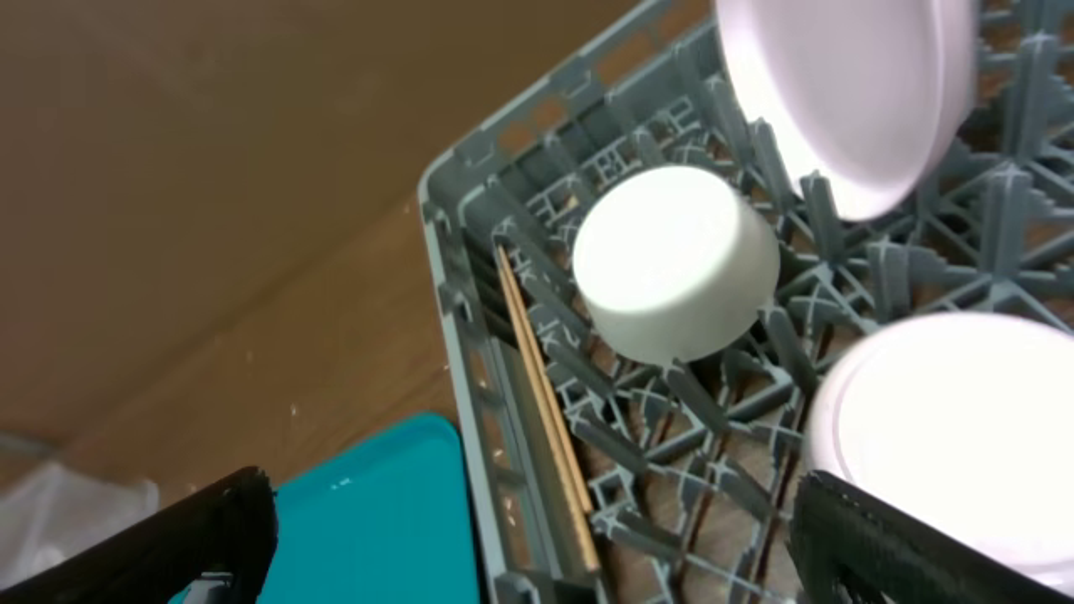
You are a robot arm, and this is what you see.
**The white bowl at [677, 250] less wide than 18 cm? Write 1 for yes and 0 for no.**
1

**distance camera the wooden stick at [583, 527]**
Approx. 30.9 cm.

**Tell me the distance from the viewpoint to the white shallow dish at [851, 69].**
Approx. 26.8 cm.

